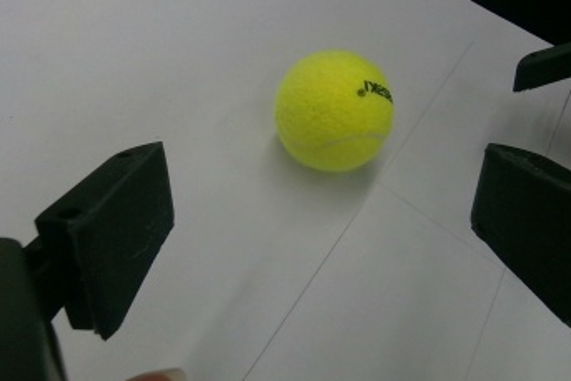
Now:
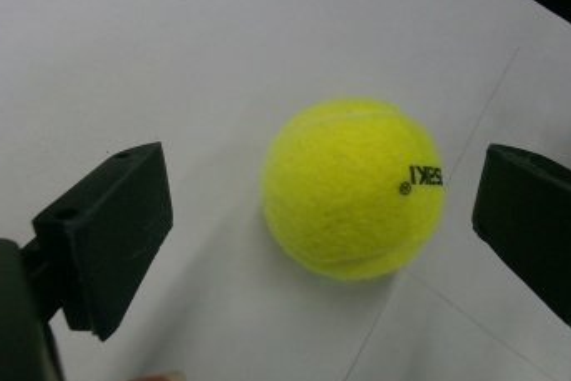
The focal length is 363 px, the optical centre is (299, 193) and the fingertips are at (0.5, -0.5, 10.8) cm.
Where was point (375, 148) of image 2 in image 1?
[343, 70]
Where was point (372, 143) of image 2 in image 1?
[341, 67]
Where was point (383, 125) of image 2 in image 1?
[348, 59]
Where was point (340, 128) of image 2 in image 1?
[321, 61]
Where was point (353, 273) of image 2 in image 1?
[334, 157]
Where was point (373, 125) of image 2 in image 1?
[342, 59]
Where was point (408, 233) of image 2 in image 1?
[366, 122]
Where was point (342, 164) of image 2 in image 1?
[322, 79]
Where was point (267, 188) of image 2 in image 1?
[277, 105]
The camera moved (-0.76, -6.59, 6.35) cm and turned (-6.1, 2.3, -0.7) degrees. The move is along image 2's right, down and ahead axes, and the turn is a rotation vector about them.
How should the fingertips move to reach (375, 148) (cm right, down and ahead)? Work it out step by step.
In image 1: (343, 70)
Lens distortion: small
Corrected for the turn = (343, 70) rotated by (6.1, -2.3, 0.7) degrees = (332, 26)
Shift in y = 26 - 148 = -122 px
Pixels from centre = 26 - 193 = -167 px
Depth = (focal length * move down - pixels from centre * move ahead) / shift = (363 * (-6.59) - (-167) * 6.35) / (-122) = (-2392.17 - (-1060.45)) / (-122) = -1331.72 / (-122) = 10.9 cm
Right of the camera = (x - centre x) * depth / focal length = (375 - 299) * 10.9 / 363 = 2.3 cm
Down from the camera = (y - centre y) * depth / focal length = (148 - 193) * 10.9 / 363 = -1.4 cm
From the fingertips = (right, down, depth) - fingertips = (2.3, -1.4, 10.9) - (0.5, -0.5, 10.8) = (1.8, -0.9, 0.1) cm
Is that point where the fingertips would close? yes
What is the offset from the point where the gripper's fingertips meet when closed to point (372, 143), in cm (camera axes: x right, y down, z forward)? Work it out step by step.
In image 1: (341, 67)
Lens distortion: small
Corrected for the turn = (341, 67) rotated by (6.1, -2.3, 0.7) degrees = (330, 23)
Shift in y = 23 - 143 = -120 px
Pixels from centre = 23 - 193 = -170 px
Depth = (focal length * move down - pixels from centre * move ahead) / shift = (363 * (-6.59) - (-170) * 6.35) / (-120) = (-2392.17 - (-1079.5)) / (-120) = -1312.67 / (-120) = 10.9 cm
Right of the camera = (x - centre x) * depth / focal length = (372 - 299) * 10.9 / 363 = 2.2 cm
Down from the camera = (y - centre y) * depth / focal length = (143 - 193) * 10.9 / 363 = -1.5 cm
From the fingertips = (right, down, depth) - fingertips = (2.2, -1.5, 10.9) - (0.5, -0.5, 10.8) = (1.7, -1.0, 0.1) cm
Is that point where the fingertips would close? yes
